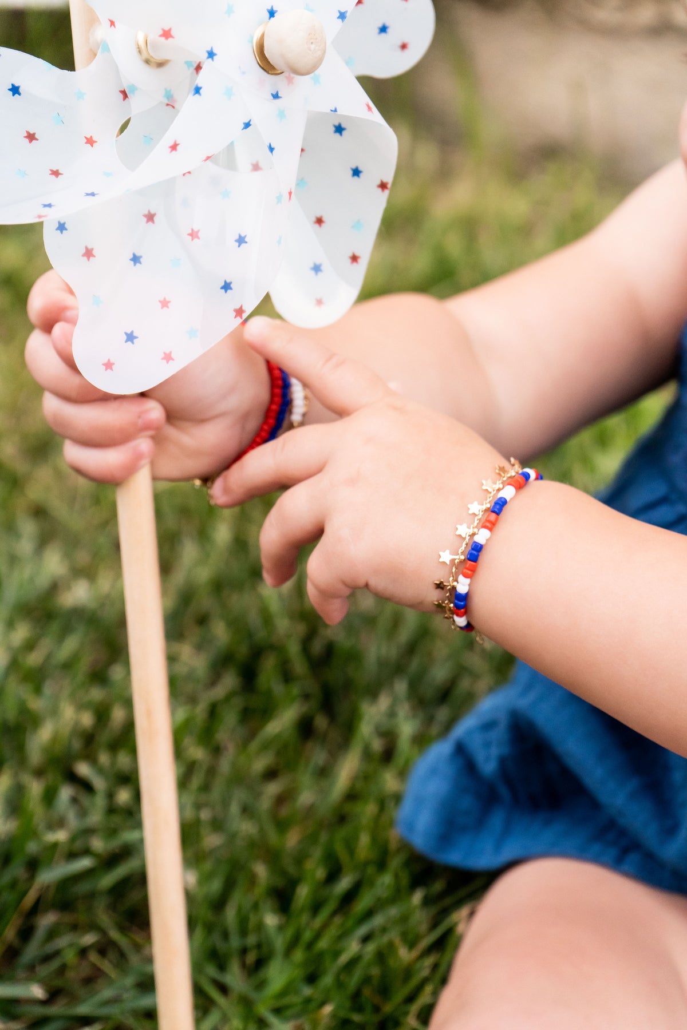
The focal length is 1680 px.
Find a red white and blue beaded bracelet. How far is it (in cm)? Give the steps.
Location: (480, 545)
Edge pixels: (453, 621), (523, 468)
Span in the image = √((523 - 453)² + (621 - 468)²) = 168 px
Real span ≈ 4.5 cm
Distance from the camera = focal length · real span / span in the image = 1680 · 4.5 / 168 = 45.0 cm
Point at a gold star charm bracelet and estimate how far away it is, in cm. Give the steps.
Location: (470, 531)
Edge pixels: (435, 606), (513, 458)
Span in the image = √((513 - 435)² + (606 - 458)²) = 167 px
Real span ≈ 4.5 cm
Distance from the camera = focal length · real span / span in the image = 1680 · 4.5 / 167 = 45.3 cm
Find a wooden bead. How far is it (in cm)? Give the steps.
Location: (292, 43)
Edge pixels: (255, 51), (326, 36)
Span in the image = √((326 - 255)² + (51 - 36)²) = 73 px
Real span ≈ 1.8 cm
Distance from the camera = focal length · real span / span in the image = 1680 · 1.8 / 73 = 41.4 cm
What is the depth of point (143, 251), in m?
0.44
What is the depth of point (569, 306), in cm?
58.8
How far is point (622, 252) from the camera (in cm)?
59.3
